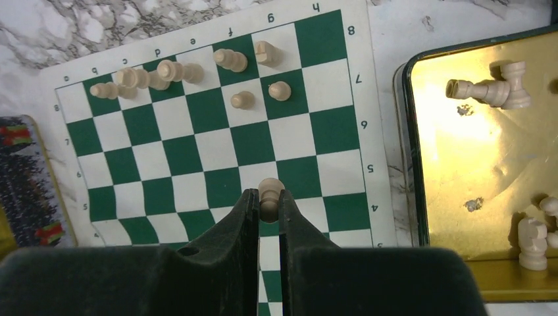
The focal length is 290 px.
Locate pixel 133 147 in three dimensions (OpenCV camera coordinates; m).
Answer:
(-0.150, -0.012, 0.291)

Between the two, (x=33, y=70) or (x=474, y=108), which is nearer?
(x=474, y=108)

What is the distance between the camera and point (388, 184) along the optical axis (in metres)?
0.24

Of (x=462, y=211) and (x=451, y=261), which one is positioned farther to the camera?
(x=462, y=211)

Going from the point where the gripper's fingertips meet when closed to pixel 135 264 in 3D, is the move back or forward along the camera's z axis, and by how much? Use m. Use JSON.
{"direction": "back", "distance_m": 0.116}

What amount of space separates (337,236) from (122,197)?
0.754ft

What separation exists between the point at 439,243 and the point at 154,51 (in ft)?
1.00

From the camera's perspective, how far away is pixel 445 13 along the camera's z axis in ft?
0.68

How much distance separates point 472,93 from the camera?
0.656 ft

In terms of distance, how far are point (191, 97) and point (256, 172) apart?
0.300ft

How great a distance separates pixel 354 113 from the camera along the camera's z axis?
0.23 metres

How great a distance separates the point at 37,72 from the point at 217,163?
0.22 m

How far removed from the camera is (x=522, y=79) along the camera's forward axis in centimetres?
20.1

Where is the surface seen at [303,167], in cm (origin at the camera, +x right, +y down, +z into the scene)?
(2.0, 0.7, 25.4)

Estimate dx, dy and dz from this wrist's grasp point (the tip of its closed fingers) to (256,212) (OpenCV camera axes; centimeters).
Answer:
(-0.4, 0.2, -3.5)

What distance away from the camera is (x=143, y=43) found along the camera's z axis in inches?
10.36

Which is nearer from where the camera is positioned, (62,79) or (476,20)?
(476,20)

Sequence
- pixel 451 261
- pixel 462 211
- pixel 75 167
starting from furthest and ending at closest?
pixel 75 167
pixel 462 211
pixel 451 261

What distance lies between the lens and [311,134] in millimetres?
247

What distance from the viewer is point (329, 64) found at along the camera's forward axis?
0.23 metres

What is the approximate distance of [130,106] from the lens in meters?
0.28

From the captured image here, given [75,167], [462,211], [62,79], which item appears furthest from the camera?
[75,167]

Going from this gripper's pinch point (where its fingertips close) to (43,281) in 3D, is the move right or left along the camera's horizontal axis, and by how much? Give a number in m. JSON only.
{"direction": "left", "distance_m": 0.021}

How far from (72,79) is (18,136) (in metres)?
0.09

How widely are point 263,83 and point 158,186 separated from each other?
15.2 cm

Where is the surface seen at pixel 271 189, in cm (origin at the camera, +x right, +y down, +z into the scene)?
(-0.4, 1.5, 14.4)

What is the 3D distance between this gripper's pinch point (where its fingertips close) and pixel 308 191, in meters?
0.11
